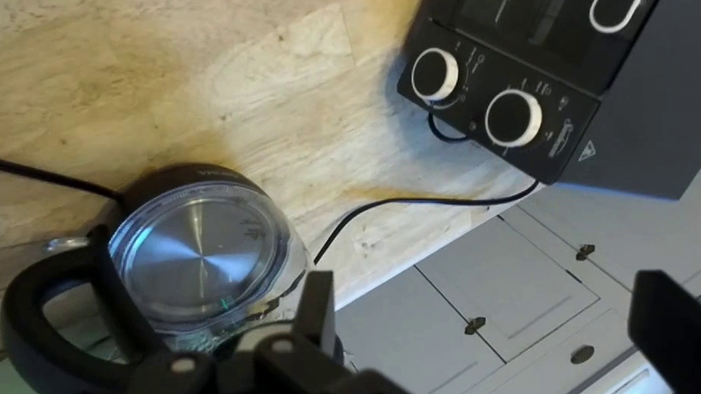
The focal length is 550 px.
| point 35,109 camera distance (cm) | 40.6 |
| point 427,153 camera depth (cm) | 61.8 |
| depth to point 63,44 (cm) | 39.2 |
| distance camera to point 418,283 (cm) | 185.4 |
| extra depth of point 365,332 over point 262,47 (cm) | 130.0 |
